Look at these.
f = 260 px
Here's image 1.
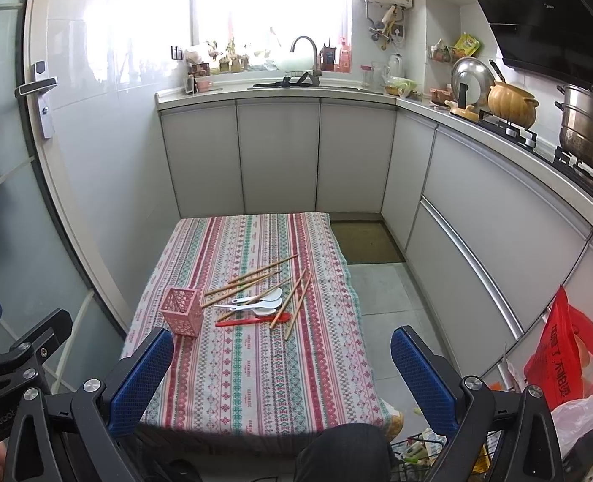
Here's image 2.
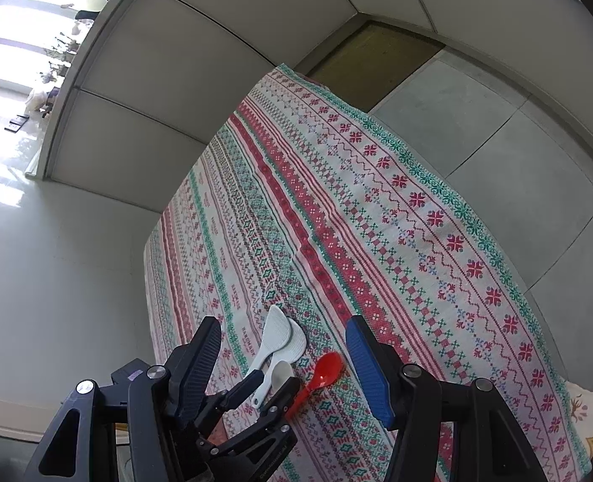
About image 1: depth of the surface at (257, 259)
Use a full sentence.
The distance from the camera to the surface at (257, 259) comes out to 82.3 centimeters.
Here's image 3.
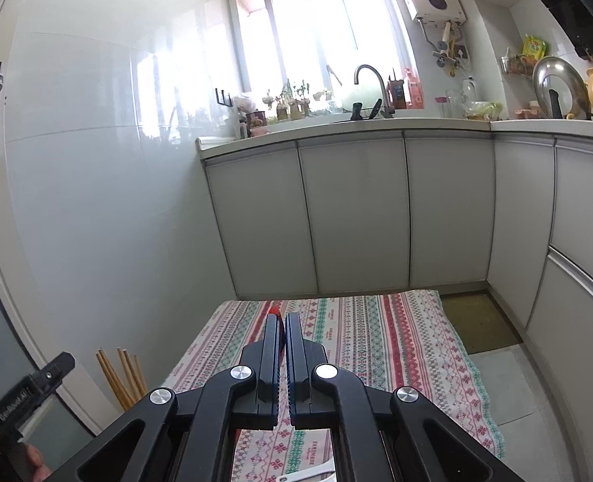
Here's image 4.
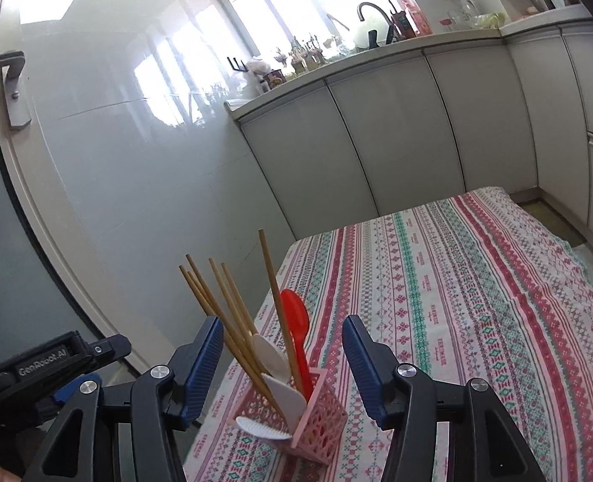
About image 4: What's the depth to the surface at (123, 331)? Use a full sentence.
The image puts the surface at (123, 331) at a depth of 29.7 centimeters.
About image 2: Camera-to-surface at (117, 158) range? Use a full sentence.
The range from the camera to the surface at (117, 158) is 79.2 centimeters.
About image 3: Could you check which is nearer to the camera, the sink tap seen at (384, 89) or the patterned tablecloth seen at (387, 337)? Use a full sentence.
Of the sink tap seen at (384, 89) and the patterned tablecloth seen at (387, 337), the camera is closer to the patterned tablecloth.
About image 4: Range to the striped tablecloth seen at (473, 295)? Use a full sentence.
The striped tablecloth seen at (473, 295) is at a depth of 31.7 centimeters.
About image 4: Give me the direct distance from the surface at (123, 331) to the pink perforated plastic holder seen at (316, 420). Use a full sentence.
The segment joining the surface at (123, 331) and the pink perforated plastic holder seen at (316, 420) has a length of 29.0 centimeters.
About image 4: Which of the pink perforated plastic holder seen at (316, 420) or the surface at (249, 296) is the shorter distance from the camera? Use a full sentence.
Looking at the pink perforated plastic holder seen at (316, 420) and the surface at (249, 296), what sits nearer the lens is the pink perforated plastic holder seen at (316, 420).
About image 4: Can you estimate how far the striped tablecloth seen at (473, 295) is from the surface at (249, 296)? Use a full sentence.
The surface at (249, 296) and the striped tablecloth seen at (473, 295) sit about 65.5 centimeters from each other.
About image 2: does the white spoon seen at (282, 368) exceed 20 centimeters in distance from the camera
yes
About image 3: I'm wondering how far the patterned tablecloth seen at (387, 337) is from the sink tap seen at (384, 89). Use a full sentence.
Measured point to point, the sink tap seen at (384, 89) and the patterned tablecloth seen at (387, 337) are 122.2 centimeters apart.
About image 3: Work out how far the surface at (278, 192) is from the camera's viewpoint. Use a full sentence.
The estimated depth of the surface at (278, 192) from the camera is 102.0 centimeters.
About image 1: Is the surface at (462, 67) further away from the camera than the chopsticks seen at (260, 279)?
yes
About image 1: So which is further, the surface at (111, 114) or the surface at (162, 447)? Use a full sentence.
Checking the surface at (111, 114) against the surface at (162, 447), the farther from the camera turns out to be the surface at (111, 114).
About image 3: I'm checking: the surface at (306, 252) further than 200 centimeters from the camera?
no
